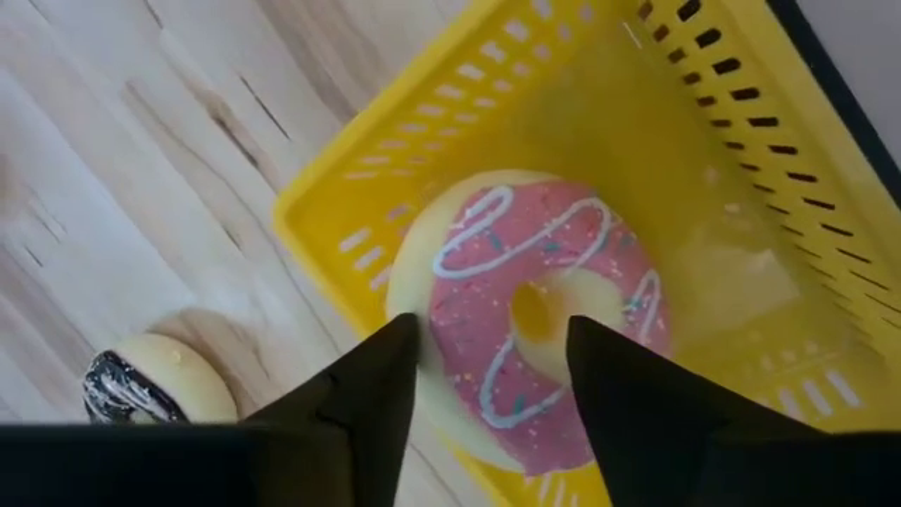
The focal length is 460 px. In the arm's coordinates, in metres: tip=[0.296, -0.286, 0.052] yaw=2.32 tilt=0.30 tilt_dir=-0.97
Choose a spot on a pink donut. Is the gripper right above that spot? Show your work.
Pink donut: at (542, 317)
Where the gripper would land: (495, 334)
Gap right in the image: about 0.010 m
Gap up in the image: about 0.005 m
Image right, in the arm's axes = (cos(yaw), sin(yaw)) = (cos(2.32), sin(2.32)) = (-0.681, 0.732)
Image up, in the arm's axes = (-sin(yaw), cos(yaw)) = (-0.732, -0.681)
Move = gap right * image right + gap up * image up = 0.010 * (-0.681, 0.732) + 0.005 * (-0.732, -0.681) = (-0.010, 0.004) m
Target = tip + move = (0.296, -0.286) + (-0.010, 0.004) = (0.286, -0.282) m
Length of the move = sqrt((-0.010)^2 + 0.004^2) = 0.011 m
Lined up (within 0.02 m)? 0.011 < 0.02, so yes
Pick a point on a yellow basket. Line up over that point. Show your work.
Yellow basket: at (732, 155)
Where the gripper would land: (495, 334)
Gap right in the image: about 0.056 m
Gap up in the image: about 0.040 m
Image right, in the arm's axes = (cos(yaw), sin(yaw)) = (cos(2.32), sin(2.32)) = (-0.681, 0.732)
Image up, in the arm's axes = (-sin(yaw), cos(yaw)) = (-0.732, -0.681)
Move = gap right * image right + gap up * image up = 0.056 * (-0.681, 0.732) + 0.040 * (-0.732, -0.681) = (-0.067, 0.014) m
Target = tip + move = (0.296, -0.286) + (-0.067, 0.014) = (0.229, -0.272) m
Length of the move = sqrt((-0.067)^2 + 0.014^2) = 0.068 m
Lined up before moving (within 0.02 m)? 0.068 >= 0.02, so no
